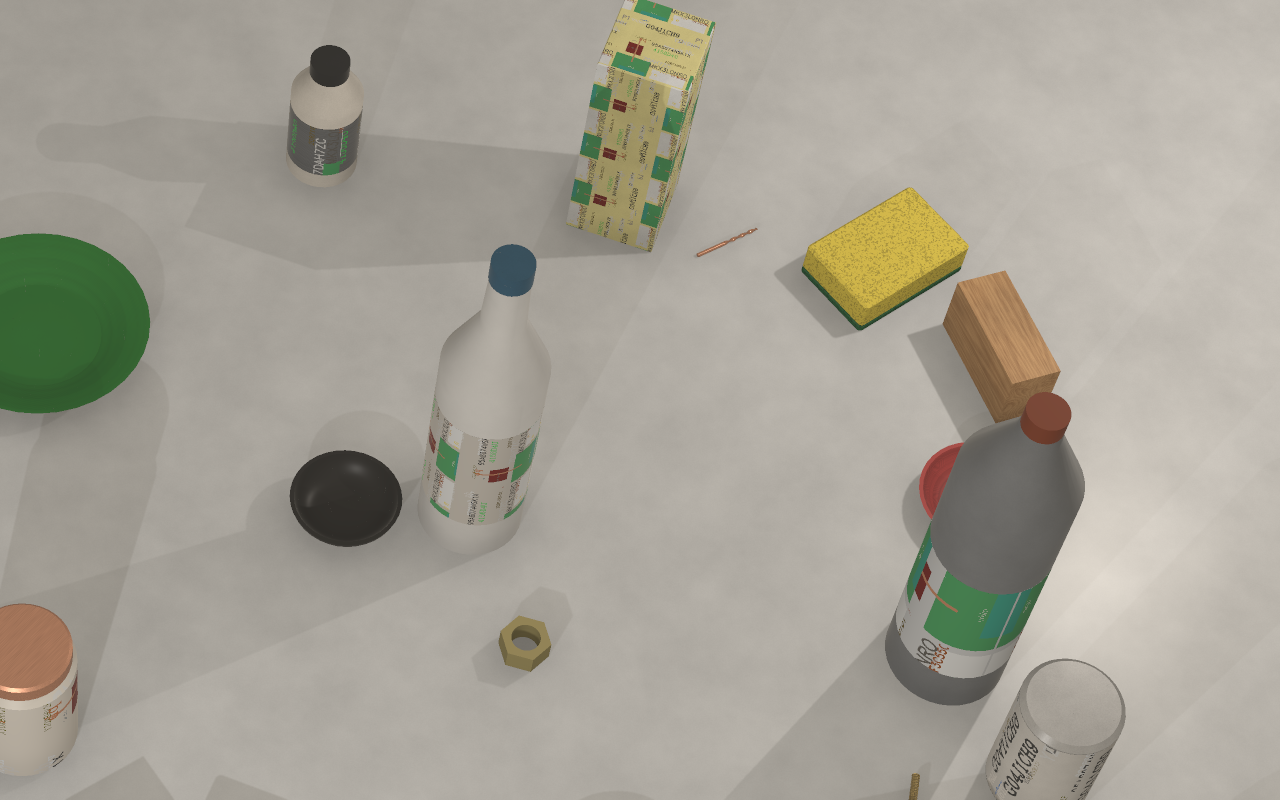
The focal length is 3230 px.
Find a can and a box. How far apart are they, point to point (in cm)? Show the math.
Can: pixel (1056, 733), depth: about 217.6 cm
Box: pixel (639, 122), depth: about 238.1 cm
Offset across the image: about 51.3 cm
Depth offset = 238.1 - 217.6 = 20.5 cm
Straight-line distance = sqrt(offset across the image^2 + depth offset^2) = sqrt(51.3^2 + 20.5^2) = 55.2 cm
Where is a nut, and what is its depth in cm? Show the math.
Pixel: (528, 631)
Edges: (500, 636), (549, 650)
Size in the image = sqrt((549 - 500)^2 + (650 - 636)^2) = 51 px
True size: about 3.6 cm
Distance = focal length * true size / size in the image = 3230 * 3.6 / 51 = 228.0 cm
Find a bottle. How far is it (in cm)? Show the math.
Pixel: (486, 415)
Edges: (435, 390), (543, 408)
Size in the image = sqrt((543 - 435)^2 + (408 - 390)^2) = 109 px
True size: about 7.4 cm
Distance = focal length * true size / size in the image = 3230 * 7.4 / 109 = 219.3 cm
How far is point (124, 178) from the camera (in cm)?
246.8
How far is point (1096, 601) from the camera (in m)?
2.373
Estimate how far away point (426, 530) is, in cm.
232.4
